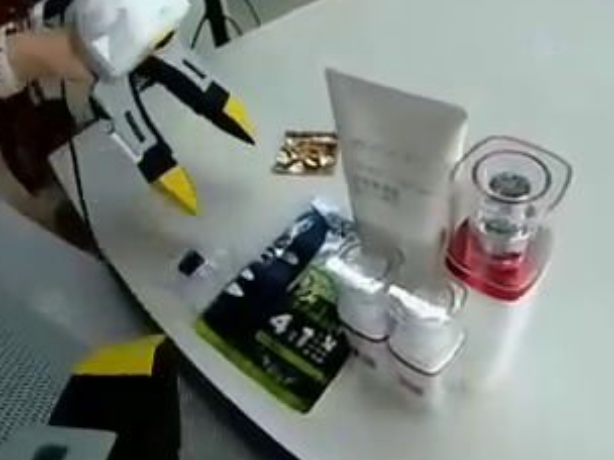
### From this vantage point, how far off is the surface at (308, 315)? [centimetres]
30.0 cm.

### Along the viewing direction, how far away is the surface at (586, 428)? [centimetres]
19.6 cm.

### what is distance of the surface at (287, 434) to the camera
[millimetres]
247 mm.

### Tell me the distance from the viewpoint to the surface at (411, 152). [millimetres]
148 mm.

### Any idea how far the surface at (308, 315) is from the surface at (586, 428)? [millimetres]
199 mm.

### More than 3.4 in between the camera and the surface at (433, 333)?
Yes.

